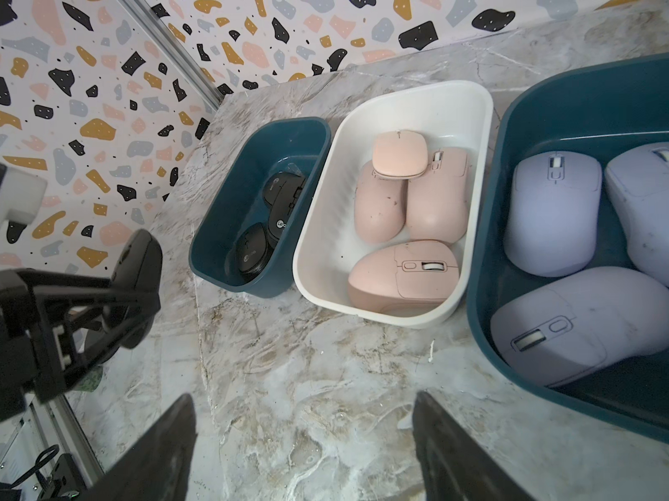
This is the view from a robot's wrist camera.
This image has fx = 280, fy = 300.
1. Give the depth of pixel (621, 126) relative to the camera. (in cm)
About 26.9 cm
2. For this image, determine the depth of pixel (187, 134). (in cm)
About 68.9 cm
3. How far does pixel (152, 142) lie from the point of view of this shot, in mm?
About 625 mm
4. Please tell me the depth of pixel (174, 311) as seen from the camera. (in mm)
About 439 mm
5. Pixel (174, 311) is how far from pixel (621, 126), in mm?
About 572 mm
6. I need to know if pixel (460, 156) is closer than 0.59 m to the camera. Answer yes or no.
Yes
